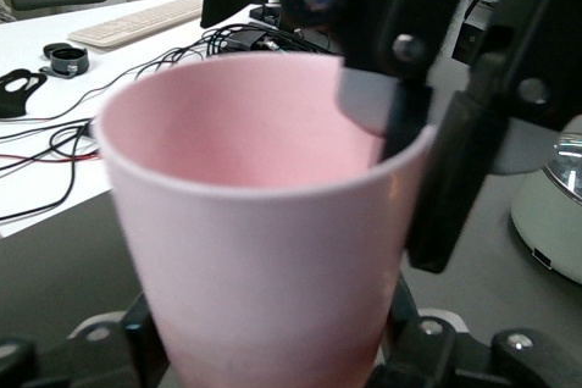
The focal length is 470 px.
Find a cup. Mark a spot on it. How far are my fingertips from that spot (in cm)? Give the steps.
Where the fingertips would meet: pixel (283, 303), depth ≈ 16.4 cm
Cup: pixel (264, 220), depth ≈ 7.8 cm
Forward = object depth - fingertip depth = 7.8 - 16.4 = -8.6 cm
Right of the fingertips ≈ 0.2 cm
Down from the fingertips ≈ -4.7 cm
Straight-line distance = √(forward² + right² + down²) = √((-8.6)² + 0.2² + (-4.7)²) = 9.8 cm
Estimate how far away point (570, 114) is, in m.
0.108
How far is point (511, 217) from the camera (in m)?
0.797
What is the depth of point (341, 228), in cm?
8.4
